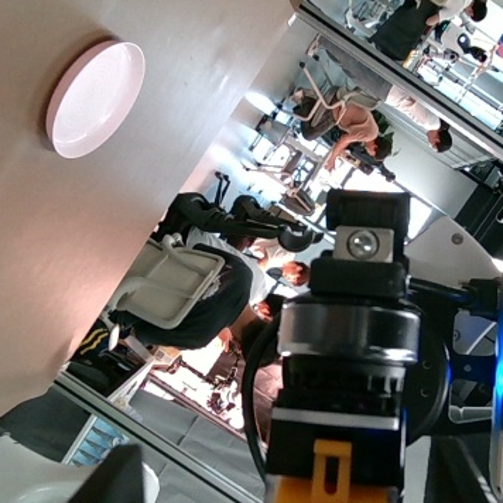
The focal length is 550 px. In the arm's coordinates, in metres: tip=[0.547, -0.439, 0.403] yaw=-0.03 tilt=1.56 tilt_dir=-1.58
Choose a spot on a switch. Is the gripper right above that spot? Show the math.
Switch: at (329, 498)
Spot straight below the gripper: left of the image
Gap right in the image ≈ 0.005 m
Gap up in the image ≈ 0.023 m
Image right, in the arm's axes = (cos(yaw), sin(yaw)) = (cos(-0.03), sin(-0.03)) = (1.000, -0.030)
Image up, in the arm's axes = (-sin(yaw), cos(yaw)) = (0.030, 1.000)
Move = gap right * image right + gap up * image up = 0.005 * (1.000, -0.030) + 0.023 * (0.030, 1.000) = (0.006, 0.023) m
Target = tip + move = (0.547, -0.439) + (0.006, 0.023) = (0.553, -0.416) m
Distance to move = sqrt(0.006^2 + 0.023^2) = 0.024 m
Lined up (within 0.02 m)? 0.024 >= 0.02, so no
